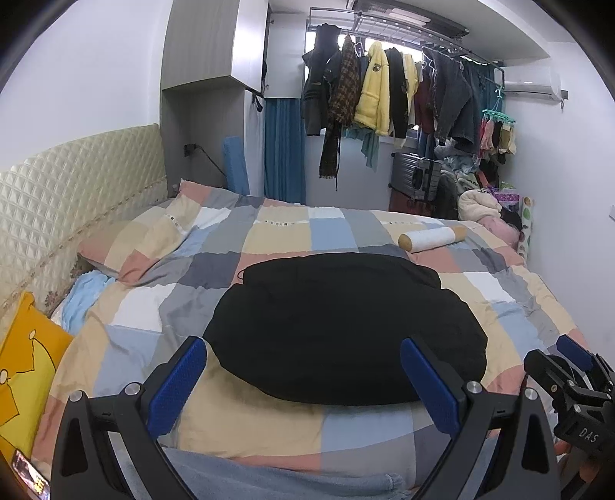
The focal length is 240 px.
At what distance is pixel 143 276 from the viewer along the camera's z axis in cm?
61.5

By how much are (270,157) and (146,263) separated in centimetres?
191.2

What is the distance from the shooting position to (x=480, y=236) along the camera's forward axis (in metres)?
0.99

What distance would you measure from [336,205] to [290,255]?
2.03 m

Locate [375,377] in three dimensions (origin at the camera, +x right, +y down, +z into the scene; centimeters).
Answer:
(10.3, 15.6, 30.7)

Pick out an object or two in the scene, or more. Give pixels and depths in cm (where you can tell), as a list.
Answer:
- black garment (346, 331): 34.4 cm
- yellow cushion (27, 365)

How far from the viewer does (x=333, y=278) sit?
455mm

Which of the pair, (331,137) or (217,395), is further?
(331,137)

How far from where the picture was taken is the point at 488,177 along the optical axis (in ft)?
5.48

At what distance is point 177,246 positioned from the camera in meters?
0.78

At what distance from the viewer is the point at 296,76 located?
5.633ft

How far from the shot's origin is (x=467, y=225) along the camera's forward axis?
109.8 centimetres

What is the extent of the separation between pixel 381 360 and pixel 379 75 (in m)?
1.61

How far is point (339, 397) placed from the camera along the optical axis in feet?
1.01

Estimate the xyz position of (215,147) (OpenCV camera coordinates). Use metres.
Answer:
(-0.641, -0.876, 1.466)

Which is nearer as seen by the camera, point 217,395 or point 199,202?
point 217,395

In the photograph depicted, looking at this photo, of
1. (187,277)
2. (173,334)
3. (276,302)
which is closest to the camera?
(276,302)

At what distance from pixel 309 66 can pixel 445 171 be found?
155.6 centimetres
